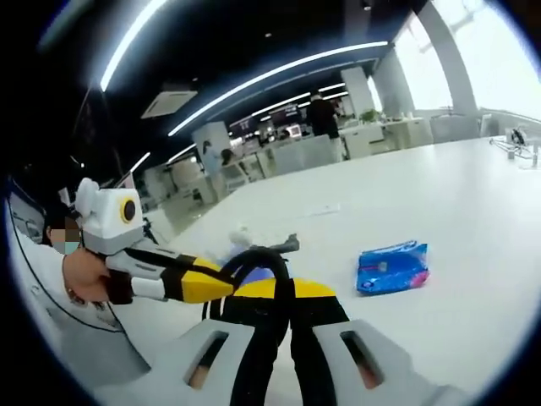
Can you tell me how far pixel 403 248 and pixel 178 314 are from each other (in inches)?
19.49

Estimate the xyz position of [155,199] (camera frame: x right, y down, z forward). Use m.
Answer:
(-3.671, 0.046, 4.348)

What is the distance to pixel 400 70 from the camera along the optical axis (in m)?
2.79

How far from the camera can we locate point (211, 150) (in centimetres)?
352.1

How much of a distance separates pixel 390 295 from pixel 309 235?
0.27 meters

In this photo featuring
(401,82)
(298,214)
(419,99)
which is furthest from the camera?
(401,82)

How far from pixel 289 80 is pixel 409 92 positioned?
328.4 centimetres

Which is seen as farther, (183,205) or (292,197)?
(183,205)

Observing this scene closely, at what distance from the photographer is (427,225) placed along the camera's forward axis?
298mm

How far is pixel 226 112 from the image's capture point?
4.94 m

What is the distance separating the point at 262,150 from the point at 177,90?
7.160 ft

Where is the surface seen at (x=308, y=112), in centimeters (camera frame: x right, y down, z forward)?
(45.1, -132.1, 255.5)

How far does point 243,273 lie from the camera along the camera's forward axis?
15.6cm

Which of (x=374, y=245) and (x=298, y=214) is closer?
(x=374, y=245)

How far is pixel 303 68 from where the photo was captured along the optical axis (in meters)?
3.94

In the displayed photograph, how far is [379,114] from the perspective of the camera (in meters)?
2.77

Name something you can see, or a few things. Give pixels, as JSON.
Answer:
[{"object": "cable", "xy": [254, 258]}]

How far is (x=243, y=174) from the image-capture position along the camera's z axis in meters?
2.98
